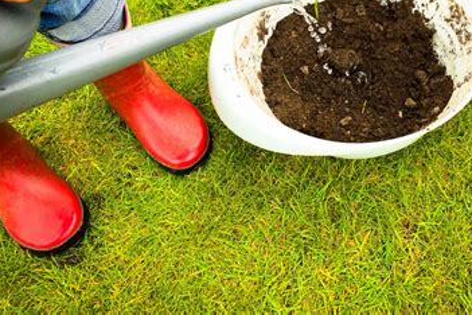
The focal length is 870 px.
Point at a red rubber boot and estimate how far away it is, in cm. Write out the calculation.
Pixel: (158, 117)
Edges: (114, 73), (202, 162)
Size in the image = sqrt((202 - 114)^2 + (162 - 73)^2) = 125 px
Physical size ≈ 13.7 cm
Distance = focal length * physical size / size in the image = 870 * 13.7 / 125 = 95.4 cm
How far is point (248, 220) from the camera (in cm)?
94.3
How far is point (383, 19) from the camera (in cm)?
95.6
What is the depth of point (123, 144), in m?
1.00
